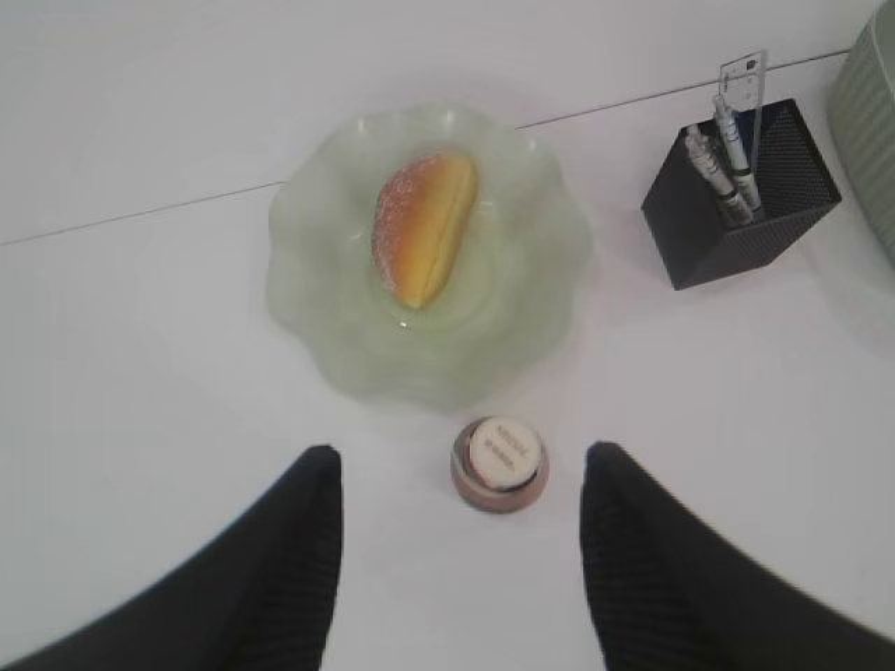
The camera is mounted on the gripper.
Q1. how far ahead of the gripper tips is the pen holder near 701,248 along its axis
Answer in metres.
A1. 0.315 m more.

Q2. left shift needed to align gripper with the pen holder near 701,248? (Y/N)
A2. N

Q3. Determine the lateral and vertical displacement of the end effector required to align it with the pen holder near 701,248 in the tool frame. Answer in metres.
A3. Move the gripper 0.153 m right and 0.044 m down.

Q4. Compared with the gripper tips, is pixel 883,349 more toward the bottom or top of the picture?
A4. Pixel 883,349 is closer to the top edge than the gripper tips.

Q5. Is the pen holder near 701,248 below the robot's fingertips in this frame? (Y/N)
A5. N.

